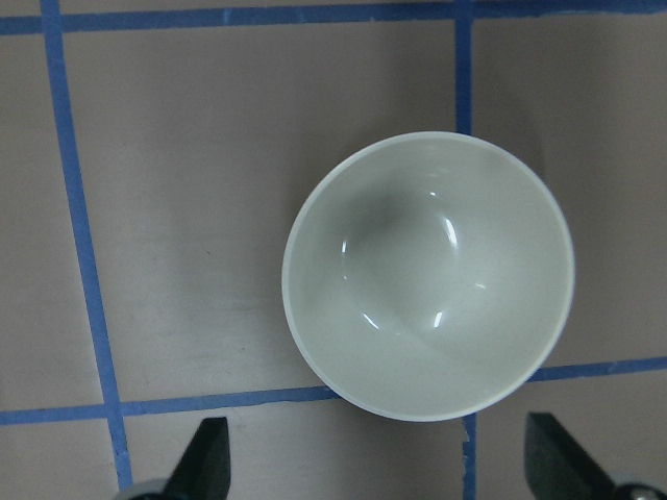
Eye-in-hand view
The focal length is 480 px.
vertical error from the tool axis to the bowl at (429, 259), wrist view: up 3.5 cm
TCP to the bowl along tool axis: 15.7 cm
